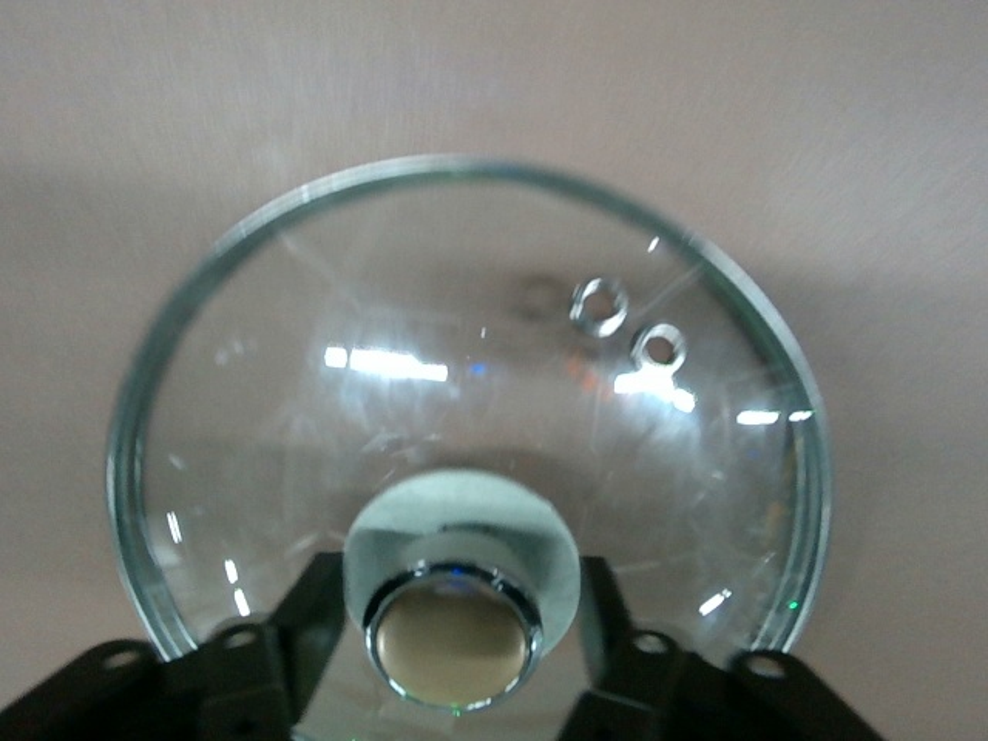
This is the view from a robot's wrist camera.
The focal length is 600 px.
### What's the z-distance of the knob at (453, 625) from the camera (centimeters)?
14.1 cm

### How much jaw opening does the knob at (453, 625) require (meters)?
0.059 m

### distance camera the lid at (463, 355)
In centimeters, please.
19.4 cm

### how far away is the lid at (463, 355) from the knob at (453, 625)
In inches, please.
3.3 in

